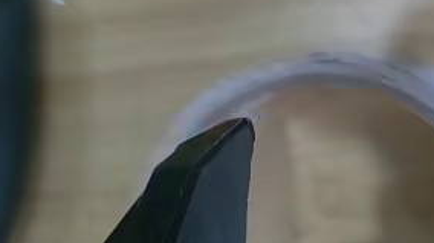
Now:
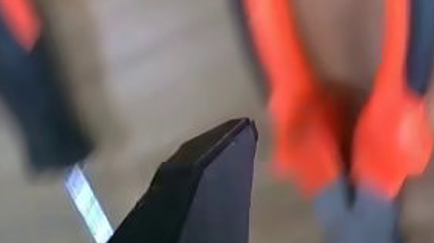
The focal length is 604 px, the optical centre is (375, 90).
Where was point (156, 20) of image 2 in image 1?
out of view
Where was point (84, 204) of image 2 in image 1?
out of view
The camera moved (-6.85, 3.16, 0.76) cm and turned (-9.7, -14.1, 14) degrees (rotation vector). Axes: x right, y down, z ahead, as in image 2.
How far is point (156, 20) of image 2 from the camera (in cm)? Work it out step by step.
Same point in image 1: out of view, so can't triangulate
Estimated depth ≈ 18.7 cm
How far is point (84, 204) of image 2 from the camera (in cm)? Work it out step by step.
Same point in image 1: out of view, so can't triangulate
Estimated depth ≈ 20.9 cm
